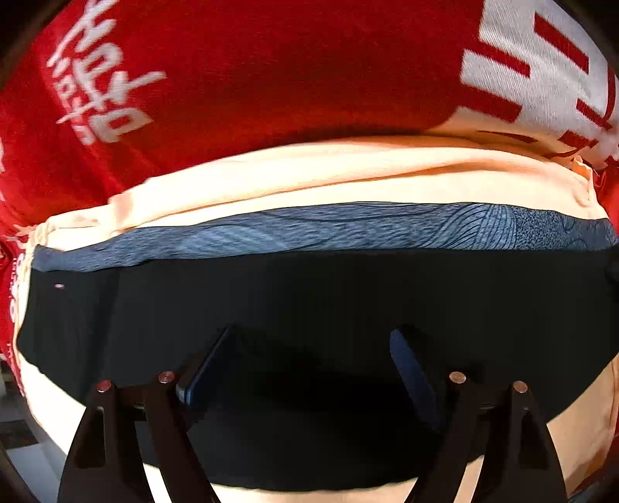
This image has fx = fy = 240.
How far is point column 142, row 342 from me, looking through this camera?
5.8 inches

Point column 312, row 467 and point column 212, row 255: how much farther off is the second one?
2.7 inches

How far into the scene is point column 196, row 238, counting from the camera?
6.4 inches

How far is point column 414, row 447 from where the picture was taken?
3.4 inches

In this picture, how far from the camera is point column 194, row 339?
5.6 inches

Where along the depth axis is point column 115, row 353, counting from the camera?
5.8 inches

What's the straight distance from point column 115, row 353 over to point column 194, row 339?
3.9 inches

